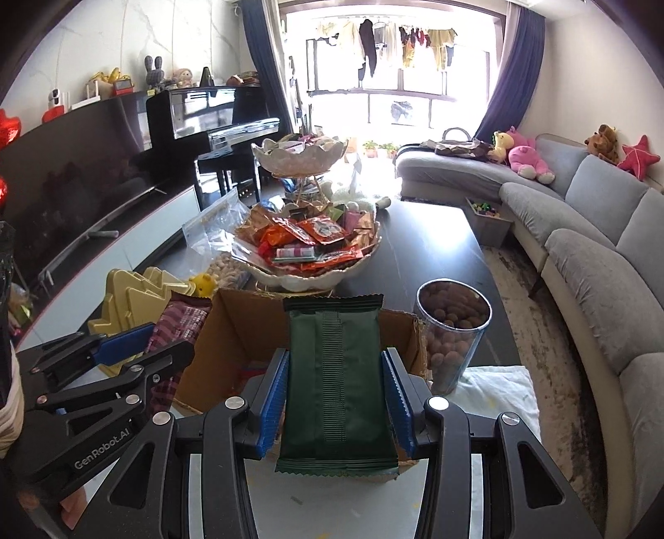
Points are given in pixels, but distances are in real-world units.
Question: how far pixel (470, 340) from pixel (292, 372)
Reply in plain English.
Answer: In the real scene, pixel (470, 340) and pixel (292, 372) are separated by 8.4 in, point to point.

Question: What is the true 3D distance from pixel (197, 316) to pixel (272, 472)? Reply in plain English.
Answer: The distance from pixel (197, 316) to pixel (272, 472) is 8.8 in.

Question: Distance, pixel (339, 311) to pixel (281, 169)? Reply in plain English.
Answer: The distance of pixel (339, 311) from pixel (281, 169) is about 15.4 in.

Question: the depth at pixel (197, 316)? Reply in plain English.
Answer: The camera is separated from pixel (197, 316) by 6.1 in.

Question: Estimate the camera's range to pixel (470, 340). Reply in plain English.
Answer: From the lens, pixel (470, 340) is about 9.7 in away.

